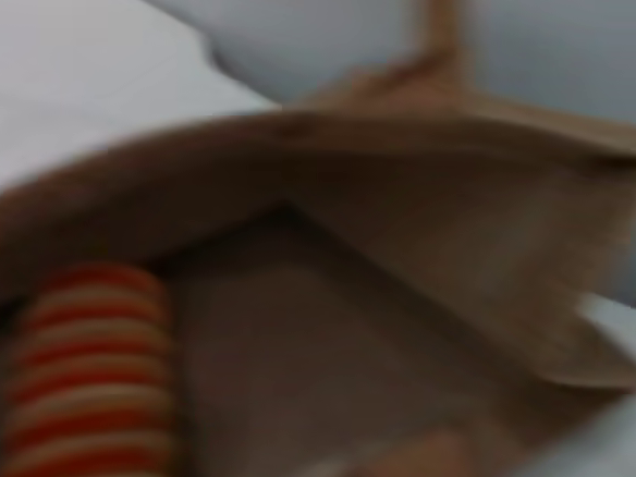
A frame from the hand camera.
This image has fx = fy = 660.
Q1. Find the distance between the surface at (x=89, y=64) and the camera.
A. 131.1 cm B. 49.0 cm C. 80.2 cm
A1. B. 49.0 cm

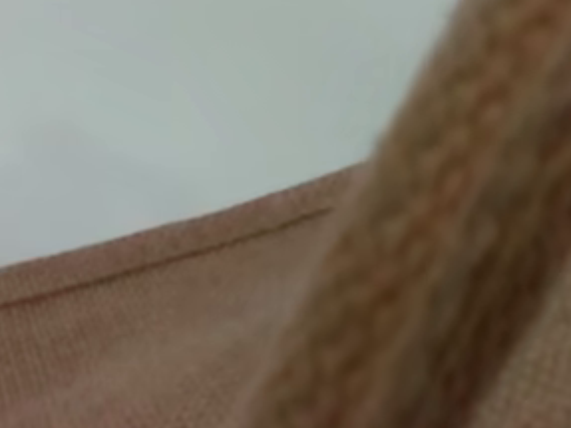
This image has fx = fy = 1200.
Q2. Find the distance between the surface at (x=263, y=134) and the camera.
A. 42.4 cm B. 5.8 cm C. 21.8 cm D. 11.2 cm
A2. A. 42.4 cm

